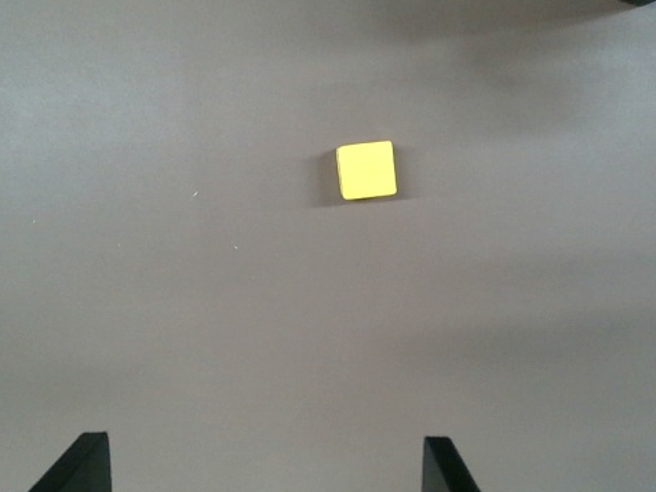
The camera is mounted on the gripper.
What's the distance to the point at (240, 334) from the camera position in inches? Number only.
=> 22.4
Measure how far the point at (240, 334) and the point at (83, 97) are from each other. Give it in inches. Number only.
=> 11.4
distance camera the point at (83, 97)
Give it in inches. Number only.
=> 20.7
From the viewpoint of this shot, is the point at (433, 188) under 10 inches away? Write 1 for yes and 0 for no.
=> 0
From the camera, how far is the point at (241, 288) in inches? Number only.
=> 22.1
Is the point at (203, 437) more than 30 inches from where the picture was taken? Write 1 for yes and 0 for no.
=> 0
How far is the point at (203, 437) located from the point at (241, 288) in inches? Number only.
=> 7.1
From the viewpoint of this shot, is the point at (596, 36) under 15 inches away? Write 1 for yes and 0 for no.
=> 0
